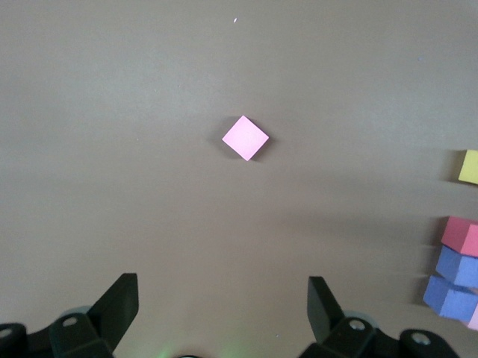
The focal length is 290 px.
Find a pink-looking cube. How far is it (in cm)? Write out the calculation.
Pixel: (244, 137)
Edges: (232, 126), (258, 149)
Apparent size = √((258 − 232)² + (149 − 126)²) = 35 px
Physical size ≈ 6.3 cm
Depth = focal length × physical size ÷ apparent size = 290 × 6.3 ÷ 35 = 52.2 cm
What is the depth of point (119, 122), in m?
0.599
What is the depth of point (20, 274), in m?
0.674
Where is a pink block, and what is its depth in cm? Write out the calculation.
Pixel: (460, 235)
Edges: (458, 252), (465, 219)
Apparent size = √((465 − 458)² + (252 − 219)²) = 34 px
Physical size ≈ 6.6 cm
Depth = focal length × physical size ÷ apparent size = 290 × 6.6 ÷ 34 = 56.3 cm
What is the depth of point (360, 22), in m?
0.544
